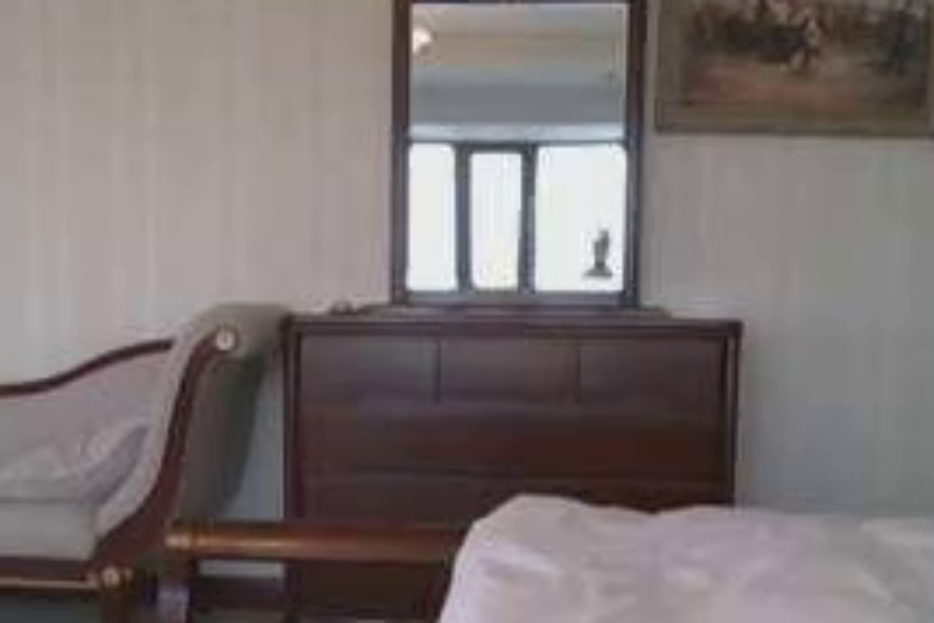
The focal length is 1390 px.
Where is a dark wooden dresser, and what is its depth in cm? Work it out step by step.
Pixel: (432, 418)
Endpoints: (288, 416), (736, 416)
Span in pixels = 736 - 288 = 448 px
Physical span ~ 113.9 cm
Depth = focal length * physical span / span in pixels = 1390 * 113.9 / 448 = 353.4 cm
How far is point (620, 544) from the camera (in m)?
1.789
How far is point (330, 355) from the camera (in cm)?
353.8
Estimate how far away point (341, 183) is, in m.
3.932
